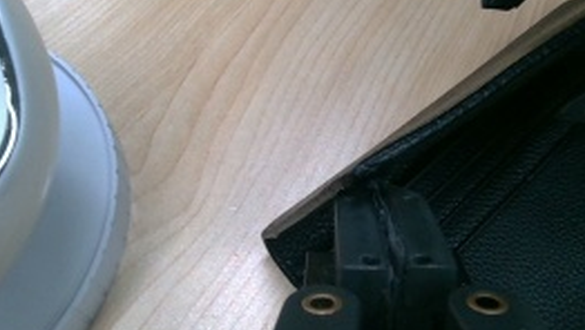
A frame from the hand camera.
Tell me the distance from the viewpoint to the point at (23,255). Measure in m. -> 0.159 meters
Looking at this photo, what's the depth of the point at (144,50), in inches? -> 8.7 inches
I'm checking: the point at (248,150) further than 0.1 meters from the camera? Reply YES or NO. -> YES
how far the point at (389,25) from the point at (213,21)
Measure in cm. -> 8.5 centimeters
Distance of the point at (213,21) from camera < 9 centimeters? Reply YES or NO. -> NO
